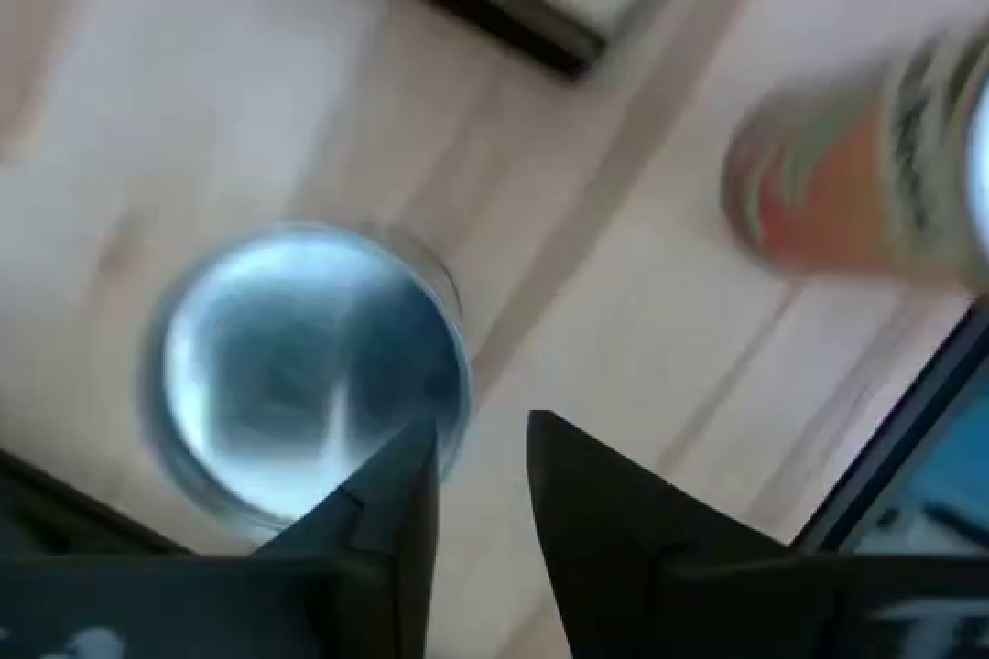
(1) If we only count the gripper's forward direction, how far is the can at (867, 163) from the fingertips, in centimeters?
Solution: 4.6
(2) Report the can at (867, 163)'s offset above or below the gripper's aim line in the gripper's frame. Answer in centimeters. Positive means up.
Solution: 4.6
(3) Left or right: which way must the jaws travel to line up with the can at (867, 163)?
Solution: right
